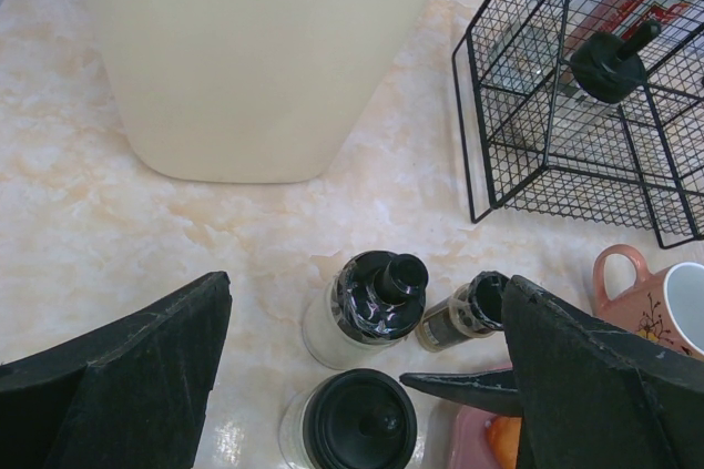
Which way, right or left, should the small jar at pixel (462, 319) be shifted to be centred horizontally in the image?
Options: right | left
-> left
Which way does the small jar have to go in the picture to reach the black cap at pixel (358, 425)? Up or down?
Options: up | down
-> down
